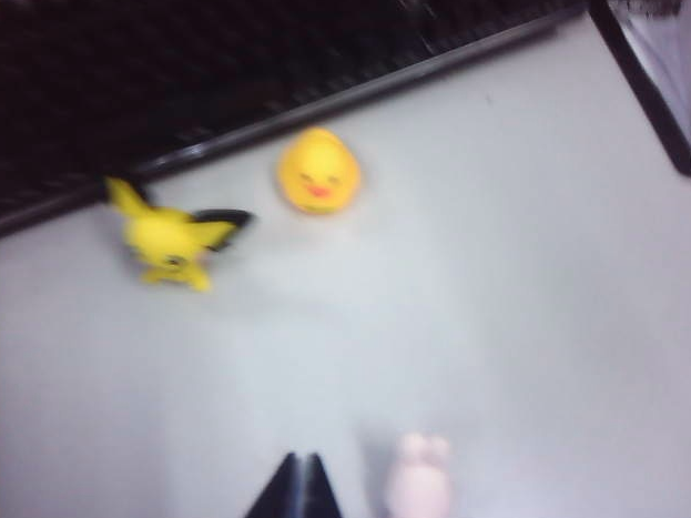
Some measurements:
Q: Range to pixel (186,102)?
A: The distance between the camera and pixel (186,102) comes out to 0.27 m.
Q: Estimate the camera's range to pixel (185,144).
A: Seen from the camera, pixel (185,144) lies at a depth of 0.28 m.
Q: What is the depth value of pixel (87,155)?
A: Seen from the camera, pixel (87,155) lies at a depth of 0.26 m.
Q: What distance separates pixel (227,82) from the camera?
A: Along the camera's viewing axis, pixel (227,82) is 0.28 m out.
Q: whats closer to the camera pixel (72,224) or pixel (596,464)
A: Of pixel (596,464) and pixel (72,224), the one nearer the lens is pixel (596,464).
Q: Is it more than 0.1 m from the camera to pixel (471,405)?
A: yes
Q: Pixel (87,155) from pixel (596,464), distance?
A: The distance of pixel (87,155) from pixel (596,464) is about 0.29 m.
